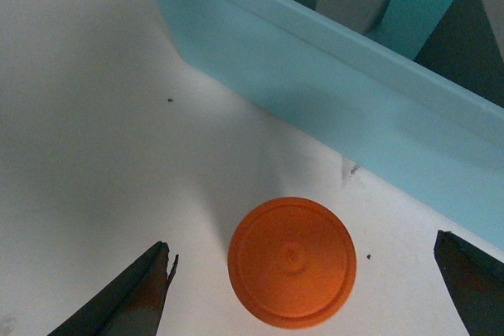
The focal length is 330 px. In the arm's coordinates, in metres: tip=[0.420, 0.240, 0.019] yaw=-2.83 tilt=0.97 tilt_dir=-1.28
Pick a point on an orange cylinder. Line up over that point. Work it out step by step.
Orange cylinder: at (293, 261)
Going straight down, the gripper lands at: (282, 256)
Offset right in the image: about 0.004 m
Offset up in the image: about -0.002 m
Image right, in the arm's axes = (cos(yaw), sin(yaw)) = (cos(-2.83), sin(-2.83)) = (-0.952, -0.307)
Image up, in the arm's axes = (-sin(yaw), cos(yaw)) = (0.307, -0.952)
Move = offset right * image right + offset up * image up = 0.004 * (-0.952, -0.307) + (-0.002) * (0.307, -0.952) = (-0.004, 0.001) m
New position = tip + move = (0.420, 0.240) + (-0.004, 0.001) = (0.416, 0.241) m
Distance to move = sqrt((-0.004)^2 + 0.001^2) = 0.004 m
Lined up before moving (within 0.02 m)? 0.004 < 0.02, so yes
